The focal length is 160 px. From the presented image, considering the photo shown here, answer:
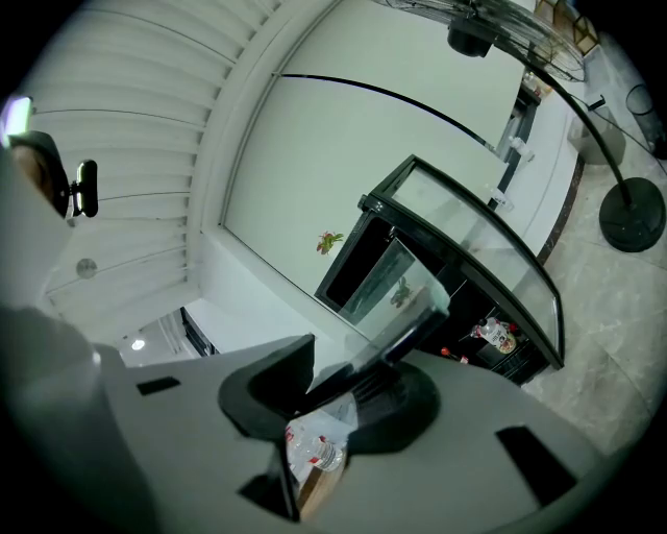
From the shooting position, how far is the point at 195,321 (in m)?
2.566

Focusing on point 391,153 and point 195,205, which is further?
point 195,205

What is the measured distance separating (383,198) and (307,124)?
3.862 ft

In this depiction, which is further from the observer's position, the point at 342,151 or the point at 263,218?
the point at 263,218

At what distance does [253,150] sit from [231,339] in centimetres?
248.1

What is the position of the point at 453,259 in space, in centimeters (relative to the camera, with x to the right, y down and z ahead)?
(29.0, -0.8, 32.2)

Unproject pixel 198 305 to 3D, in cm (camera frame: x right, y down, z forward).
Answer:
(-235.0, 74.6, 219.9)

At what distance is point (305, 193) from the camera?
3.820 feet

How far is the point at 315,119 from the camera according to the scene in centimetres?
95.8

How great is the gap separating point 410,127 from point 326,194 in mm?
743

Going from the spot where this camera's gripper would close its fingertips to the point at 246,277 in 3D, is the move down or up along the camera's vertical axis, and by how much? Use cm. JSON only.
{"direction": "down", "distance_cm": 9.8}

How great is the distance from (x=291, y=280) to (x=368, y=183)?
107.8 centimetres

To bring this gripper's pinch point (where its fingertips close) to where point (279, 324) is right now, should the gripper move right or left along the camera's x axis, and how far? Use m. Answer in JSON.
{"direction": "left", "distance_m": 0.503}

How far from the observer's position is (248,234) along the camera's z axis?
5.041 ft

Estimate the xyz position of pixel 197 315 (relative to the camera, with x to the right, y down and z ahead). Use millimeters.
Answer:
(-2604, 1021, 2378)

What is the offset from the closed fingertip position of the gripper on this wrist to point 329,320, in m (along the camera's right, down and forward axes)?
(-0.021, 0.471, 1.251)

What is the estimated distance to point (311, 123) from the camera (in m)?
0.978

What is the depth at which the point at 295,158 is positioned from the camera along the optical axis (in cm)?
110.7

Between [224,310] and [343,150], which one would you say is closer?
[343,150]

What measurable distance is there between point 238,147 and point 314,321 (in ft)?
6.223

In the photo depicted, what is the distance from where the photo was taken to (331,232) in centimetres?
118.0

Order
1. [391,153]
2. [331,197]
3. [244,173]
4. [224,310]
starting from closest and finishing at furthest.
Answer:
[391,153], [331,197], [244,173], [224,310]

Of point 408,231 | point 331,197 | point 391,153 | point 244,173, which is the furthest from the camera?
point 244,173

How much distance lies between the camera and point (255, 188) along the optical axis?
133.7 cm

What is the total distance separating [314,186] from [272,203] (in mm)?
446

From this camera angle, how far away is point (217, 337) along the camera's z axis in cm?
223.5

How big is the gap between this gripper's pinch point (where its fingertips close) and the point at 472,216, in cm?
70.0
